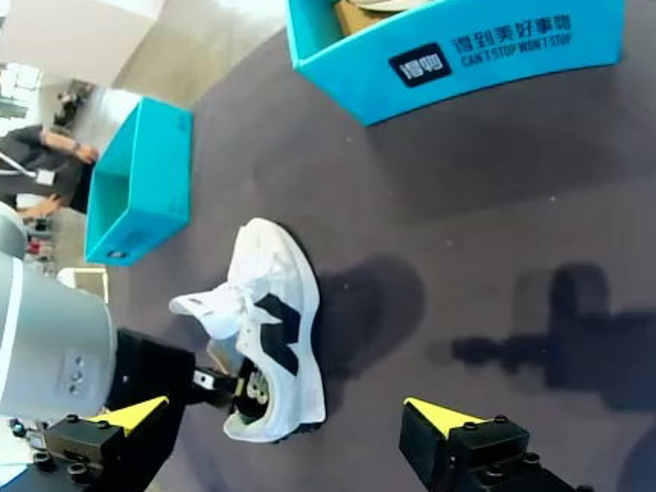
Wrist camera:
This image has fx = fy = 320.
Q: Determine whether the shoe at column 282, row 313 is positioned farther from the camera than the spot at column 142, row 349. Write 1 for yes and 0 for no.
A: 1
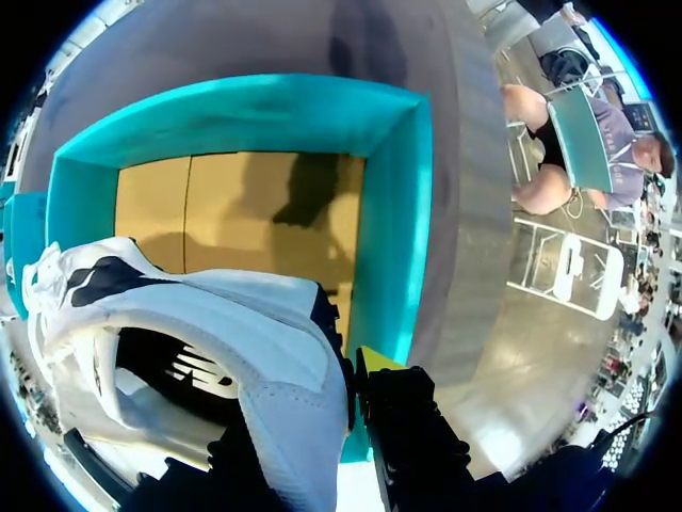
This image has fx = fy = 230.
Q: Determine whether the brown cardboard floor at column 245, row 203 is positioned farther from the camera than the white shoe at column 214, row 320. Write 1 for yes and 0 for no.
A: 1
